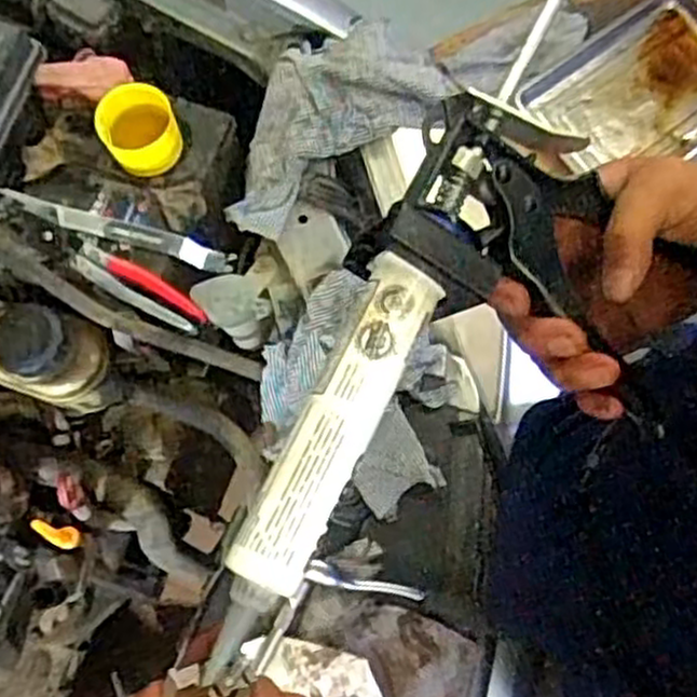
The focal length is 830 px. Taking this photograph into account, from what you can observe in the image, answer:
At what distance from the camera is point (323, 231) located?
2.676 feet

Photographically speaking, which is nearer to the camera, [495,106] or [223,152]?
[495,106]

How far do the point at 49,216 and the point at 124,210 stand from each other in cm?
7.1

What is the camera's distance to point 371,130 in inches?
31.82

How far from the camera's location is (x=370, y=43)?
82.8cm

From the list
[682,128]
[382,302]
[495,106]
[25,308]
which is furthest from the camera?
[682,128]

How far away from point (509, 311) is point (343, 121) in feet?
1.547

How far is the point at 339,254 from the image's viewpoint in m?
0.825

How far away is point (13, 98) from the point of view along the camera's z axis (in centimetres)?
83.6

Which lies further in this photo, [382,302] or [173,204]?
[173,204]

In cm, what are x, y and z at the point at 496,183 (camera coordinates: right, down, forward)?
(6.7, -7.3, 37.8)

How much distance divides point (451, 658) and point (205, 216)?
0.476 meters

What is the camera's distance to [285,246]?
809 mm

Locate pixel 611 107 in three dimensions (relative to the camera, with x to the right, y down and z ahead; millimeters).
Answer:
(543, -495, 1739)

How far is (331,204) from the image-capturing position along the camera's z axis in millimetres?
819

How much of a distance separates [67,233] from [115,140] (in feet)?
0.345

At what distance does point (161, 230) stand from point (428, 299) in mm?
521

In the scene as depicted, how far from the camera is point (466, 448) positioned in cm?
79.6

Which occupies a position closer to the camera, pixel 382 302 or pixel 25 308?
pixel 382 302

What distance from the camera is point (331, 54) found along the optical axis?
829mm

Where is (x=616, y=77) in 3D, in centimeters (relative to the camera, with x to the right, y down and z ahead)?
(54.9, -55.2, 172.7)

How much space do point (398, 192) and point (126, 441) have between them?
18.25 inches

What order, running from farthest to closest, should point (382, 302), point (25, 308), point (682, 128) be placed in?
point (682, 128)
point (25, 308)
point (382, 302)
